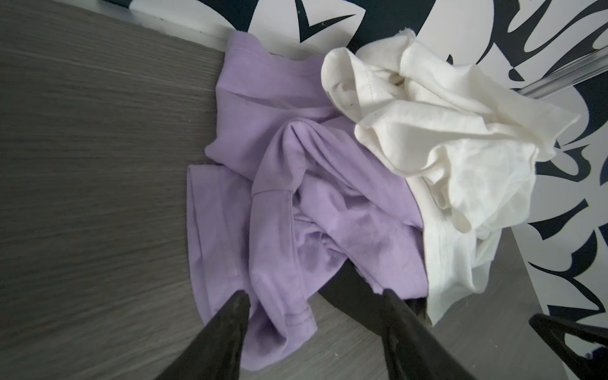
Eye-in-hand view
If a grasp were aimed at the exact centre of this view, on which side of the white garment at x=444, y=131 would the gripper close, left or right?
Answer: Left.
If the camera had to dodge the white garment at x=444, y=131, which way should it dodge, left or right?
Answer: Left.
